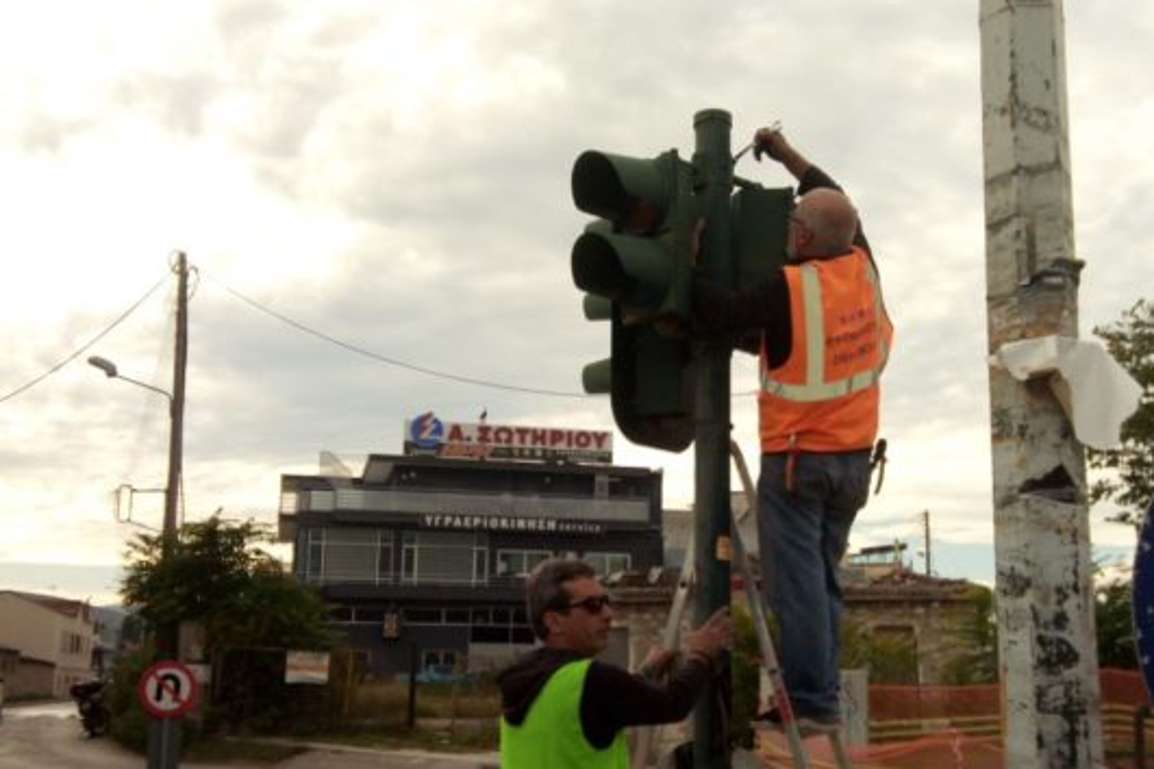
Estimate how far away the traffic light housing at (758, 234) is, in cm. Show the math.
Opposite edges: (758, 183), (745, 288)
Physical span ≈ 32.4 cm
Span in pixels = √((758 - 745)² + (288 - 183)²) = 106 px
Focal length ≈ 1310 px
Depth = focal length · physical span / span in pixels = 1310 · 32.4 / 106 = 400.4 cm
